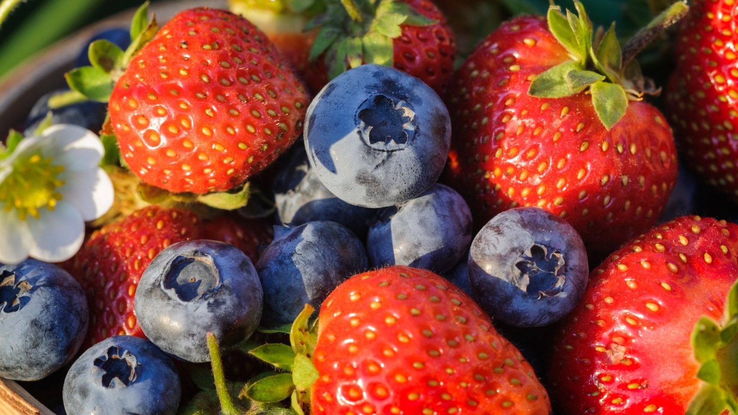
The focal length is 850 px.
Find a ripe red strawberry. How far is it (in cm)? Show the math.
Location: (559, 133)
Endpoints: (468, 57), (659, 213)
Span in the image = √((659 - 468)² + (213 - 57)²) = 247 px
Physical span ≈ 2.9 cm
Distance from the camera = focal length · physical span / span in the image = 850 · 2.9 / 247 = 10.0 cm
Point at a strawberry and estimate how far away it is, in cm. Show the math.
Location: (206, 104)
Endpoints: (122, 151), (284, 60)
Span in the image = √((284 - 122)² + (151 - 60)²) = 186 px
Physical span ≈ 2.1 cm
Distance from the camera = focal length · physical span / span in the image = 850 · 2.1 / 186 = 9.6 cm
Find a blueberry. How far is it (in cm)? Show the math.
Location: (376, 137)
Endpoints: (306, 127), (449, 144)
Span in the image = √((449 - 306)² + (144 - 127)²) = 144 px
Physical span ≈ 1.6 cm
Distance from the camera = focal length · physical span / span in the image = 850 · 1.6 / 144 = 9.4 cm
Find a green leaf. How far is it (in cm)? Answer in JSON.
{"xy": [555, 82], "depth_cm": 9.8}
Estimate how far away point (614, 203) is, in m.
0.10
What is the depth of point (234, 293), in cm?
8.7
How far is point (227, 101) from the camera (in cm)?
9.5
